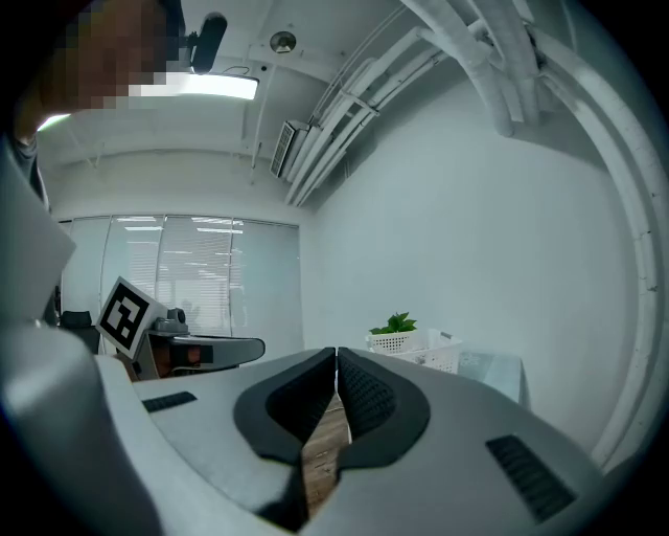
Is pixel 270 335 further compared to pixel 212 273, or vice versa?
pixel 270 335

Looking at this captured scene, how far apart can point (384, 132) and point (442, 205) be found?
110.9 centimetres

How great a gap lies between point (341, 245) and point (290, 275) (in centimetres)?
101.2

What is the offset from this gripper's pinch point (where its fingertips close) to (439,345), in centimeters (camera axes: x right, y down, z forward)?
(48.7, 31.3, 50.1)

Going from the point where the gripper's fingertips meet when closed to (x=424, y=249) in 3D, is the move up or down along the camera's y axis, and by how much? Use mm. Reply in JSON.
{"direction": "up", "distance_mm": 175}

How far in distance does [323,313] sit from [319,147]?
7.339 feet

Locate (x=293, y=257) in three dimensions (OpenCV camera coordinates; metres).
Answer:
(-0.692, -0.157, 2.538)

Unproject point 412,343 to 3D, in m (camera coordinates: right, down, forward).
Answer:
(0.391, 0.393, 0.711)

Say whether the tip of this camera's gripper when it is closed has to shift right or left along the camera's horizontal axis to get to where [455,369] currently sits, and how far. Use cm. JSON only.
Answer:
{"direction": "right", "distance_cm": 47.7}

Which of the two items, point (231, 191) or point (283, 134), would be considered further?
point (231, 191)

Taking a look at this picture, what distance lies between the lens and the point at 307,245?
2658mm

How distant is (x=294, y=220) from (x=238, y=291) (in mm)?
1451

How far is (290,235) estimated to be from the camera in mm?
2565

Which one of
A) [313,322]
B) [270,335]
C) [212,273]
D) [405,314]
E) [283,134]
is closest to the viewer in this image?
[405,314]

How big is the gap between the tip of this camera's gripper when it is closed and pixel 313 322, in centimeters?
256.4

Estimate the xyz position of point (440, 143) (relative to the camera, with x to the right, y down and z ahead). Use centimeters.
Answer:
(77.9, -90.8, 86.7)

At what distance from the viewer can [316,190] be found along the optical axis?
2.803 m

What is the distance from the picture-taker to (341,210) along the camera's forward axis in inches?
79.98

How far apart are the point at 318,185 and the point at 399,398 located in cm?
258.9

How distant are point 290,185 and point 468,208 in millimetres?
2744

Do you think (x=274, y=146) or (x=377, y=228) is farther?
(x=274, y=146)

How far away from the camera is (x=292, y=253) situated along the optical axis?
254.1 cm

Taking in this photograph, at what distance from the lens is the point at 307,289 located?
254.1cm

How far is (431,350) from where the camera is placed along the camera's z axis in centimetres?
47.7

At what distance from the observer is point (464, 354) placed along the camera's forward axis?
28.66 inches

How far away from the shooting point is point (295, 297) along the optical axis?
2460 millimetres

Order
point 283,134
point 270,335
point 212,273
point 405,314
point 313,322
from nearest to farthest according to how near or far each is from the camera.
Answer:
point 405,314 → point 283,134 → point 212,273 → point 270,335 → point 313,322
